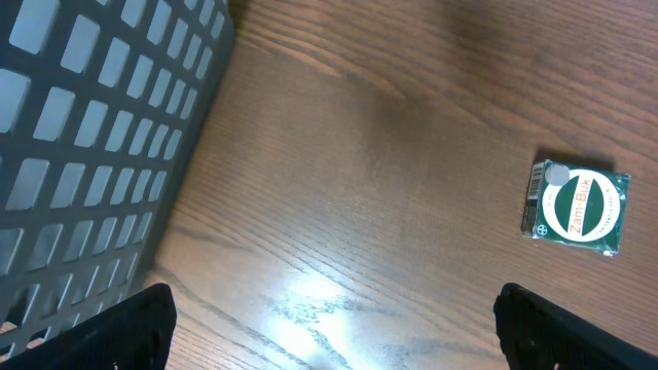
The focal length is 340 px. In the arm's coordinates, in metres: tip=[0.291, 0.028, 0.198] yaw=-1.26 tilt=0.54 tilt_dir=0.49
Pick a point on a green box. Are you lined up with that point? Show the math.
Green box: at (577, 194)
Where the gripper would land: (354, 241)
Gap right in the picture ≈ 0.174 m
Gap up in the picture ≈ 0.042 m
Picture right, in the arm's axes = (cos(yaw), sin(yaw)) = (cos(-1.26), sin(-1.26)) = (0.306, -0.952)
Picture up, in the arm's axes = (-sin(yaw), cos(yaw)) = (0.952, 0.306)
Move = gap right · picture right + gap up · picture up = 0.174 · (0.306, -0.952) + 0.042 · (0.952, 0.306) = (0.093, -0.153) m
Target = tip + move = (0.291, 0.028) + (0.093, -0.153) = (0.384, -0.125) m
Length of the move = √(0.093² + (-0.153)²) = 0.179 m
Lined up (within 0.02 m)? 0.179 ≥ 0.02, so no
